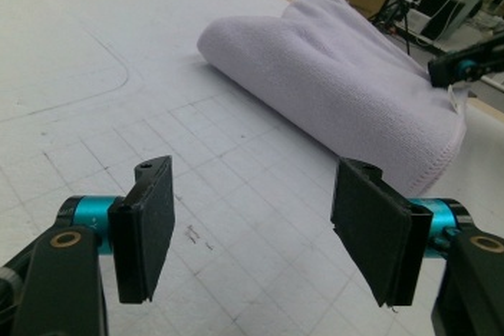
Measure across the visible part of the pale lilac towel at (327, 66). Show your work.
Actual size ≈ 15.6 cm
Edge pixels: (259, 18), (453, 156)
Size in pixels = √((453 - 259)² + (156 - 18)²) = 238 px
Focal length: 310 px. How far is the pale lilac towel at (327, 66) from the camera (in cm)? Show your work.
Depth = focal length · actual size / size in pixels = 310 · 15.6 / 238 = 20.3 cm
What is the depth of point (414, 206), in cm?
7.1
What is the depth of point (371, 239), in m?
0.08
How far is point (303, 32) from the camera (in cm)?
23.5
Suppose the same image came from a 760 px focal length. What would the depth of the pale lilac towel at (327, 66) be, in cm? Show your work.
Depth = focal length · actual size / size in pixels = 760 · 15.6 / 238 = 49.8 cm
